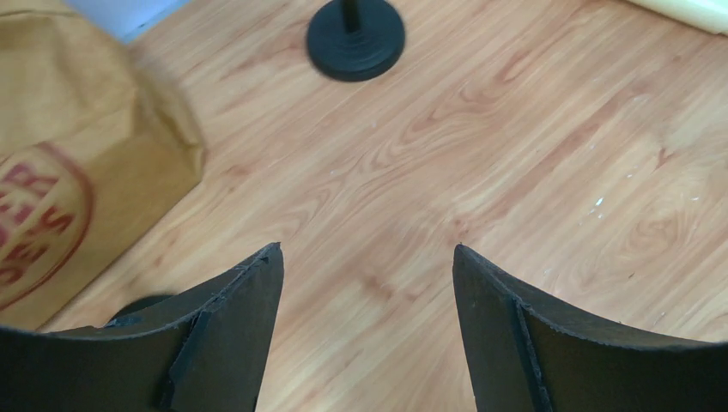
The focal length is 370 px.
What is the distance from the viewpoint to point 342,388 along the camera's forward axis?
0.30 metres

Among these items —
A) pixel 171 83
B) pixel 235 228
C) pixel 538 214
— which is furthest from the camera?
pixel 171 83

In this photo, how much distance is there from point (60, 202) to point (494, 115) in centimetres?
36.8

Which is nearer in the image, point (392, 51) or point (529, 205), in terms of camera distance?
point (529, 205)

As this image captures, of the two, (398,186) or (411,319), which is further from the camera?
(398,186)

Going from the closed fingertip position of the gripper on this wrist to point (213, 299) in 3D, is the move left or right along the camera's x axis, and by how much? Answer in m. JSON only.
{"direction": "left", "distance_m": 0.036}

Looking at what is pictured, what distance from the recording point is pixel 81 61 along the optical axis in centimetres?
28.7

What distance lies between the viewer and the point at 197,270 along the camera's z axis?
34.4 centimetres

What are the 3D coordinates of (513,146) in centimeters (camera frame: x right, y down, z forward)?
(13.5, -6.0, 34.9)

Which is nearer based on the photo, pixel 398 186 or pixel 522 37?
pixel 398 186

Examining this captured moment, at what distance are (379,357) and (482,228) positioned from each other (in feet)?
0.46

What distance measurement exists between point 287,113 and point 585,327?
14.26 inches

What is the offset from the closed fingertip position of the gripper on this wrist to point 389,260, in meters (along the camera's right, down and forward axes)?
(0.018, 0.028, 0.178)

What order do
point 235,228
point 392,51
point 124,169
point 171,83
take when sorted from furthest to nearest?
point 171,83
point 392,51
point 235,228
point 124,169

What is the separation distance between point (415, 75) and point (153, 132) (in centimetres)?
25.4

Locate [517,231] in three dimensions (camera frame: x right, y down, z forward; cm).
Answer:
(12.8, 1.9, 32.4)

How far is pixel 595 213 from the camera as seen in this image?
32.1cm

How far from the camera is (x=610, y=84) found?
0.36 meters

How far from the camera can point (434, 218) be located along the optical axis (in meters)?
0.34

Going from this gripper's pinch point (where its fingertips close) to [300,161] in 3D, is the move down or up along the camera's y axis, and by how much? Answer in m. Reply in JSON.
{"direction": "up", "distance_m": 0.065}

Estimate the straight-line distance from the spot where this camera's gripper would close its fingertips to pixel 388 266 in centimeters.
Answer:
18.1

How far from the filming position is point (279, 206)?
35.6cm

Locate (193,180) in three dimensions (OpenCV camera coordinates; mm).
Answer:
(-175, -28, 365)

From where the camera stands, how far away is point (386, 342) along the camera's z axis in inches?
12.07

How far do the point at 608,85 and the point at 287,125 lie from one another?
0.32m

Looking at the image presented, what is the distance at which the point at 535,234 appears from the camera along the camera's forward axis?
321 millimetres

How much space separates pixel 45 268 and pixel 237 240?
0.469 ft
